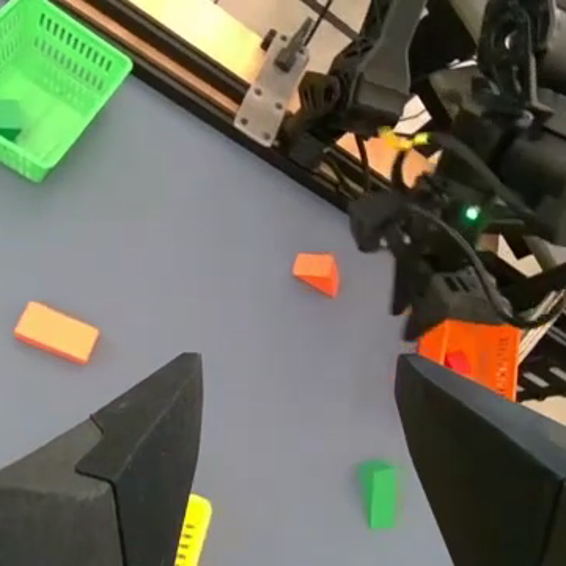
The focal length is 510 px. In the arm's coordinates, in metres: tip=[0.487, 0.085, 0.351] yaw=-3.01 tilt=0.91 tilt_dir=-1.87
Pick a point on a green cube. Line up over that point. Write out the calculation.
Green cube: pixel (379, 477)
Where the gripper would land: (52, 489)
Error right in the image ~ 0.305 m
Error up in the image ~ 0.019 m
Image right, in the arm's axes = (cos(yaw), sin(yaw)) = (cos(-3.01), sin(-3.01)) = (-0.991, -0.131)
Image up, in the arm's axes = (-sin(yaw), cos(yaw)) = (0.131, -0.991)
Move = error right * image right + error up * image up = 0.305 * (-0.991, -0.131) + 0.019 * (0.131, -0.991) = (-0.300, -0.059) m
Target = tip + move = (0.487, 0.085) + (-0.300, -0.059) = (0.187, 0.026) m
Length of the move = sqrt((-0.300)**2 + (-0.059)**2) = 0.306 m
Lined up to begin with (within 0.02 m)? 0.306 >= 0.02, so no
